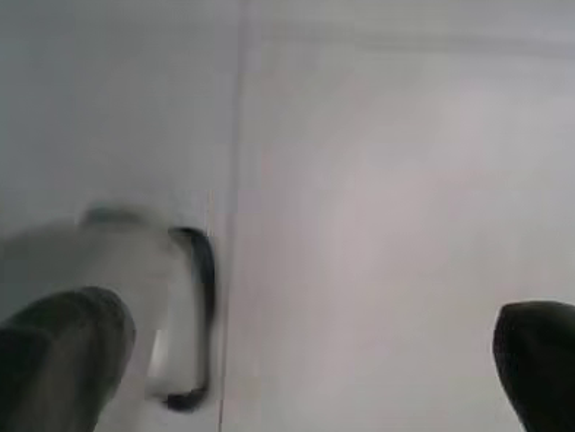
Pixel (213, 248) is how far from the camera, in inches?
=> 25.1
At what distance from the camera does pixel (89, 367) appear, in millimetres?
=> 86
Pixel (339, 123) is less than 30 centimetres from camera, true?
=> No
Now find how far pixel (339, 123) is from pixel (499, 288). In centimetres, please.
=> 25.2
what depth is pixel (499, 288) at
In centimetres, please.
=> 65.4
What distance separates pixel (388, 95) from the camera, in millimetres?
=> 638
